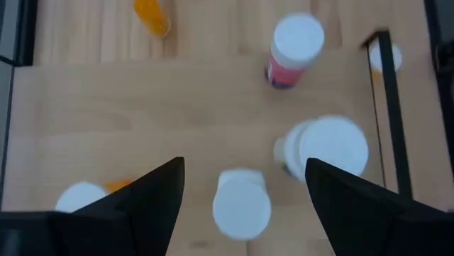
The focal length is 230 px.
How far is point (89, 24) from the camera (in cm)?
43.7
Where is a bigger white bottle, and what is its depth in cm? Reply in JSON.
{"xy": [323, 146], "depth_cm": 14.5}
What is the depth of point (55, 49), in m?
0.431
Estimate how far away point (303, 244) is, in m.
0.229
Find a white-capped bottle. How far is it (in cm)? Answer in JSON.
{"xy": [242, 206], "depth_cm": 15.3}
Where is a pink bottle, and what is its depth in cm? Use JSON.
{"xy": [294, 46], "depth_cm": 17.5}
